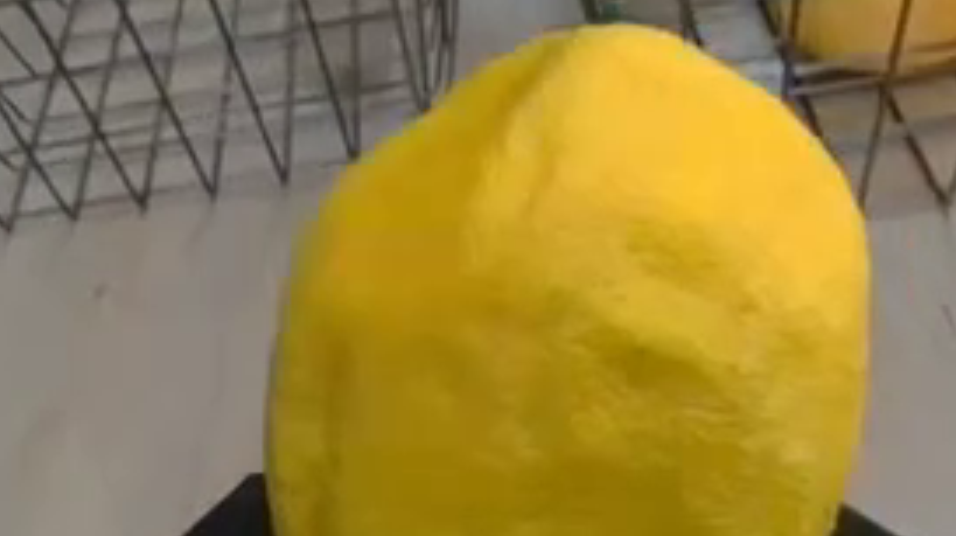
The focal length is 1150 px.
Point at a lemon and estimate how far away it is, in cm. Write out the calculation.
Location: (569, 366)
Edge pixels: (271, 412), (851, 448)
Apparent size = sqrt((851 - 271)^2 + (448 - 412)^2) = 581 px
Actual size ≈ 4.1 cm
Depth = focal length * actual size / apparent size = 1150 * 4.1 / 581 = 8.1 cm
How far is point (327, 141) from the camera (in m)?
0.40
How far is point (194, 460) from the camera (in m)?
0.32
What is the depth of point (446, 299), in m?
0.07
